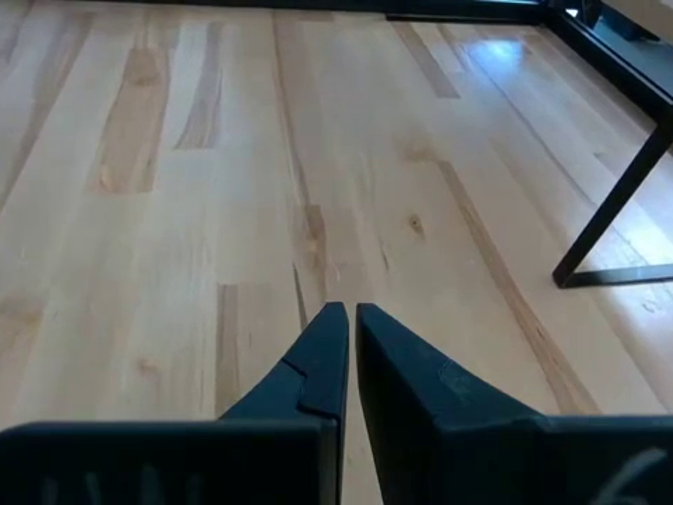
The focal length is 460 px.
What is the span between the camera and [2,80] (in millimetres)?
365

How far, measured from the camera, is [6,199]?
0.276 m

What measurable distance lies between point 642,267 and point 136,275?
0.312m

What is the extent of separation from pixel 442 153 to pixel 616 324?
17.2cm

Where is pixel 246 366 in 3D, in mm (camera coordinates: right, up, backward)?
(-44, -55, -221)

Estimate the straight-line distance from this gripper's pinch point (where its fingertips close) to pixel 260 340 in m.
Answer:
0.133

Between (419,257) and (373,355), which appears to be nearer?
(373,355)

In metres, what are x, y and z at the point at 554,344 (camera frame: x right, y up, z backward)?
(0.118, -0.050, -0.253)

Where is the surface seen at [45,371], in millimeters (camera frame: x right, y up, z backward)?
(-135, -55, -207)

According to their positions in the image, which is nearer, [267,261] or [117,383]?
[117,383]

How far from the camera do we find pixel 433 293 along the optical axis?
26.7 cm

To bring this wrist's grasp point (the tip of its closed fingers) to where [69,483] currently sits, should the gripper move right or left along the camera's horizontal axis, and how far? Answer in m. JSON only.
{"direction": "left", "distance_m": 0.027}

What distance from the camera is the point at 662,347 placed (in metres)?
0.260

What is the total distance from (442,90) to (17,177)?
0.357 meters

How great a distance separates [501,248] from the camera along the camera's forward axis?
0.979 ft

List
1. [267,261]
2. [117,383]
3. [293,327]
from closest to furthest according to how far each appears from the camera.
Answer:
[117,383] → [293,327] → [267,261]

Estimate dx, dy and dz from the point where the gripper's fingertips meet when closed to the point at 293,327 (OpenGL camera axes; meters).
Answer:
(-0.028, -0.021, -0.130)

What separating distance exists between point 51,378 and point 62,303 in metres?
0.043

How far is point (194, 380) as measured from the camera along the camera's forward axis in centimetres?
21.3

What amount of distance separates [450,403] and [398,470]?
0.019 meters

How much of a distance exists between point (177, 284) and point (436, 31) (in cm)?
44.1

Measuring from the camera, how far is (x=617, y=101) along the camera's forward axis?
0.459 meters

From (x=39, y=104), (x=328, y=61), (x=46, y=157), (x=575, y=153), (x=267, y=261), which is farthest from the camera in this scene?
(x=328, y=61)

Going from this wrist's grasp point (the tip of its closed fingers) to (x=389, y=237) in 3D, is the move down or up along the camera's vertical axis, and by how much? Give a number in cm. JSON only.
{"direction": "up", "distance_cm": 2.8}

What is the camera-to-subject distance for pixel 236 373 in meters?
0.218

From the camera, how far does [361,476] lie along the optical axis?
0.637ft
